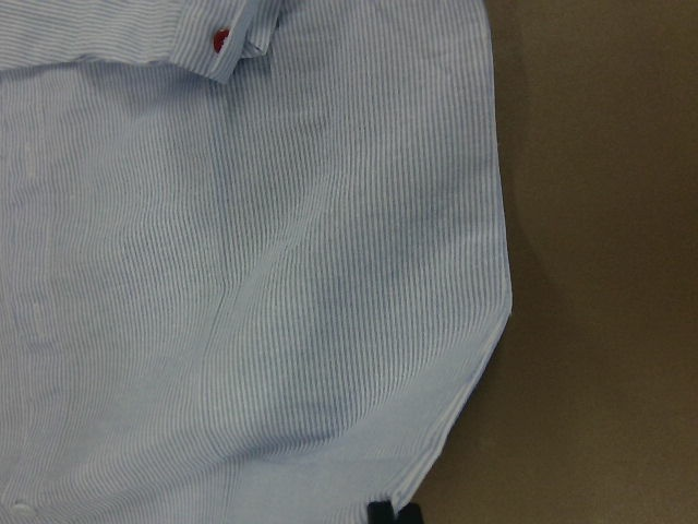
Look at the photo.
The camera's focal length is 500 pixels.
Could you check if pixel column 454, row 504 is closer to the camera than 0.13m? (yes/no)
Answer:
No.
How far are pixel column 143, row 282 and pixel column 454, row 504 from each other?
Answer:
0.19m.
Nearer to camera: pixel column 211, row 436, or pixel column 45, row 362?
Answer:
Pixel column 211, row 436.
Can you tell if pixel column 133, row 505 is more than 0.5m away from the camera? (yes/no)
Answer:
No.
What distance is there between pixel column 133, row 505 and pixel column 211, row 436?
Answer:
0.07m.
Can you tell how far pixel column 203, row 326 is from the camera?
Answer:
0.25m.
